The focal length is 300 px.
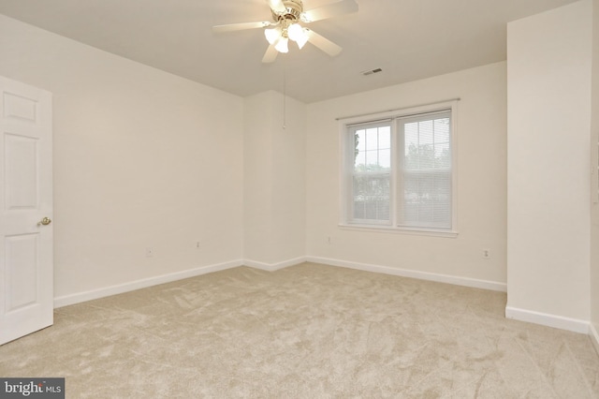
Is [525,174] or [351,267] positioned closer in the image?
[525,174]

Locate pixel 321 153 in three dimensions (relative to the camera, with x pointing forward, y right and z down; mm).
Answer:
(5148, 374, -788)

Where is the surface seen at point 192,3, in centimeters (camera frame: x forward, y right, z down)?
(254, -90, -164)

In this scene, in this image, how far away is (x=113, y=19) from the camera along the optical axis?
2.76m

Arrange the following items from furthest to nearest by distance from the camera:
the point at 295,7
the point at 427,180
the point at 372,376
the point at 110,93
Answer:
the point at 427,180, the point at 110,93, the point at 295,7, the point at 372,376

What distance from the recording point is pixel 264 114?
4.70 meters

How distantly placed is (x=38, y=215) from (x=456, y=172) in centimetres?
448

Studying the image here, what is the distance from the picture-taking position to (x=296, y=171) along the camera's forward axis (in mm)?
5105

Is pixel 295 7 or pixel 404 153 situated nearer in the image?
pixel 295 7

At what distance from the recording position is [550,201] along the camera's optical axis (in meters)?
2.63

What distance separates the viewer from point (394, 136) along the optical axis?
4457 millimetres

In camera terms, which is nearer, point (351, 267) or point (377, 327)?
point (377, 327)

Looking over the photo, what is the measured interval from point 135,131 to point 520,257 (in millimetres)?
4302

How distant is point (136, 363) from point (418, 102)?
4.25 meters

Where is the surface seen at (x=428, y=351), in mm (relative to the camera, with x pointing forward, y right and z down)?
(2197, 934, 1104)

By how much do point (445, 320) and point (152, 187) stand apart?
11.7ft

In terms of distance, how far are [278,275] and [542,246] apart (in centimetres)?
302

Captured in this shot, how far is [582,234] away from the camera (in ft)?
8.24

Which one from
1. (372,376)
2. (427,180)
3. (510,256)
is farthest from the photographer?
(427,180)

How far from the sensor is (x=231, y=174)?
4.82 meters

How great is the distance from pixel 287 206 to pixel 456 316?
9.33 feet

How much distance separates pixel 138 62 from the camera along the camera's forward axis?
11.9 feet

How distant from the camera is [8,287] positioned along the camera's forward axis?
2357 mm
